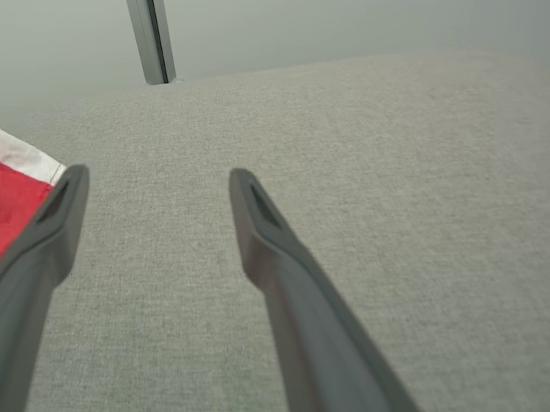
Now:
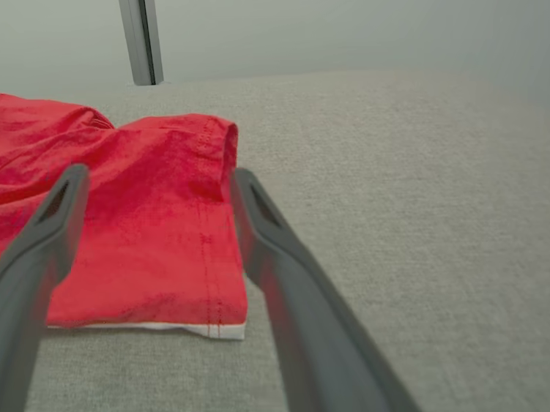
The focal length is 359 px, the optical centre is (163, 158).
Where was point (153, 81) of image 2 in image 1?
[165, 79]
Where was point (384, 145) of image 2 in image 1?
[423, 138]
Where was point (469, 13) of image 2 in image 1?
out of view
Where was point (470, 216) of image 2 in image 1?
[529, 217]
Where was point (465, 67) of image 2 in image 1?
[495, 46]
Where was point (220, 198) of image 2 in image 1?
hidden
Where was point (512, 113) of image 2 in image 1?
out of view
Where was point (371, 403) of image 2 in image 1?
on the gripper
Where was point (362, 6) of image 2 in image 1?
out of view
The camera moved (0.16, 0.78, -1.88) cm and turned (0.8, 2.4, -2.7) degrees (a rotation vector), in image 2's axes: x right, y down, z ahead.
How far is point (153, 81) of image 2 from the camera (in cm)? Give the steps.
Same point in image 1: (165, 79)
Lens distortion: small
With the camera's turn undone = (165, 79) rotated by (-0.8, -2.4, 2.7) degrees = (154, 84)
Parallax in y = 84 − 81 = 3 px, too small to triangulate
Estimated depth ≈ 74.8 cm
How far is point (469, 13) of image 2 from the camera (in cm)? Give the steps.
Same point in image 1: out of view, so can't triangulate
Estimated depth ≈ 58.7 cm
